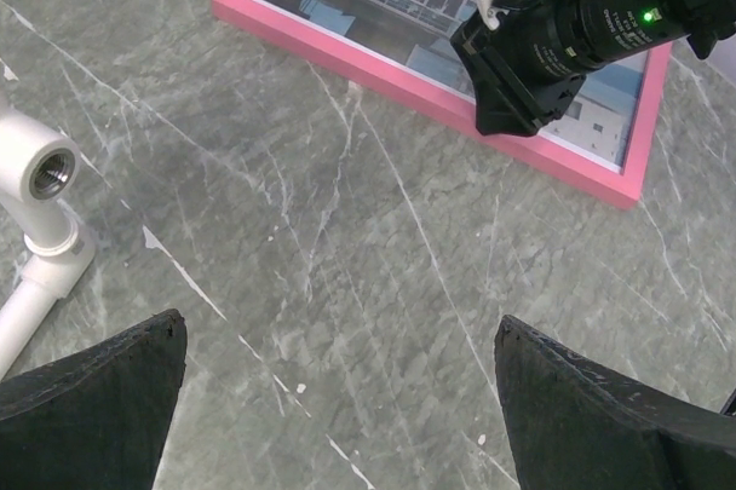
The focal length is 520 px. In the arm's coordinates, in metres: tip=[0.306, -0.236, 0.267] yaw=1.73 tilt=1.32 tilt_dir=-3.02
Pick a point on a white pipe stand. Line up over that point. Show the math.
White pipe stand: at (17, 159)
Going straight down, the gripper lands at: (290, 429)
Gap right in the picture ≈ -0.138 m
Gap up in the picture ≈ 0.089 m
Picture right, in the arm's axes = (cos(yaw), sin(yaw)) = (cos(1.73), sin(1.73)) = (-0.159, 0.987)
Picture up, in the arm's axes = (-sin(yaw), cos(yaw)) = (-0.987, -0.159)
Move = gap right × picture right + gap up × picture up = -0.138 × (-0.159, 0.987) + 0.089 × (-0.987, -0.159) = (-0.066, -0.150) m
Goal = tip + move = (0.306, -0.236) + (-0.066, -0.150) = (0.240, -0.386) m
Length of the move = √((-0.066)² + (-0.150)²) = 0.164 m
Lined up already (within 0.02 m)? 0.164 ≥ 0.02, so no
